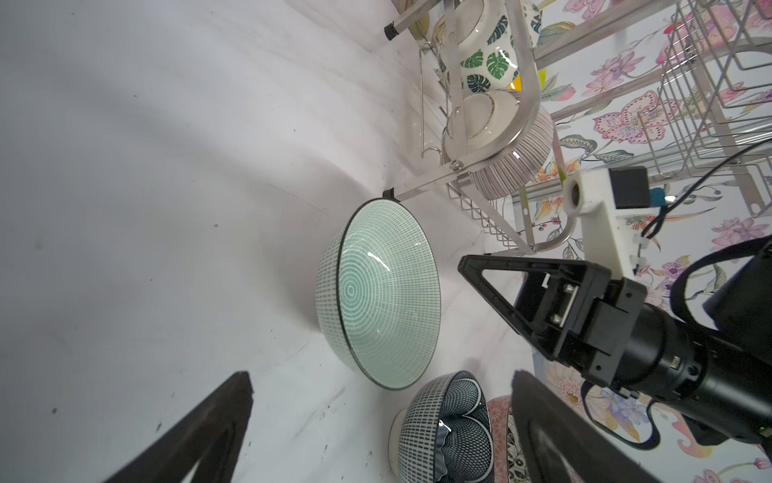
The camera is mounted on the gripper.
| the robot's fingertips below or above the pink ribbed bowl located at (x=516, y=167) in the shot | Below. |
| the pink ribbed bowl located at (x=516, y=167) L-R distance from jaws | 13 cm right. |
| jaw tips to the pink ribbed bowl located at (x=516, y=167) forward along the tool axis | 19 cm. |
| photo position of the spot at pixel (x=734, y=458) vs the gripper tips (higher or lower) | Lower. |
